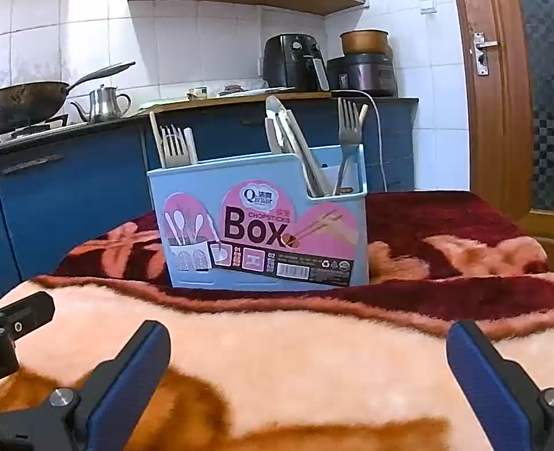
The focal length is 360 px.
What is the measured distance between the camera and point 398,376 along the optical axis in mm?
172

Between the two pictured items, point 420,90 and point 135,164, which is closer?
point 135,164

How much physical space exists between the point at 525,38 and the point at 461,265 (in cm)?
124.8

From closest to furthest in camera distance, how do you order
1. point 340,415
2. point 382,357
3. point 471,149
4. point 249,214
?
point 340,415 < point 382,357 < point 249,214 < point 471,149

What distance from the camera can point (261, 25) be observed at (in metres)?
1.495

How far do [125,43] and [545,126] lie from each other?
5.352 feet

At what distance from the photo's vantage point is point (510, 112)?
1105 millimetres

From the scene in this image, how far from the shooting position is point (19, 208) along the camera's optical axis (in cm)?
63.7

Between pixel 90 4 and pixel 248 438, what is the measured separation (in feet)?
4.761

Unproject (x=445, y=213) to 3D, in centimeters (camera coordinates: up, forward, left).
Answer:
(1.6, 42.9, -21.9)

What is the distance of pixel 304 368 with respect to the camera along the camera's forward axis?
0.630 feet

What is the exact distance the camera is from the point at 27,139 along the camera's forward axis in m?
0.613

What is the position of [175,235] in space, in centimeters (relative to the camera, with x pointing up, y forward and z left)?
(-0.9, 31.0, 9.1)

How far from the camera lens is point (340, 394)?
0.167m

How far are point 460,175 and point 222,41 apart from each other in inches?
47.57

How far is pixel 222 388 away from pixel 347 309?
0.108 m

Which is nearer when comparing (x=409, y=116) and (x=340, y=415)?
(x=340, y=415)

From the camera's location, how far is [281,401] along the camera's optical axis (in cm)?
16.9

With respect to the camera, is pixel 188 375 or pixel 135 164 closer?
pixel 188 375

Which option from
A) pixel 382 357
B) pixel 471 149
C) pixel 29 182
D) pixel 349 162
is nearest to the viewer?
pixel 382 357

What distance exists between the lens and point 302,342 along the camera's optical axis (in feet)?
0.709

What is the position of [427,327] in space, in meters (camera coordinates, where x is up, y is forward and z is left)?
(-0.066, 0.208, -0.096)

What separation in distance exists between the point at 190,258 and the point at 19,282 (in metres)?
0.626
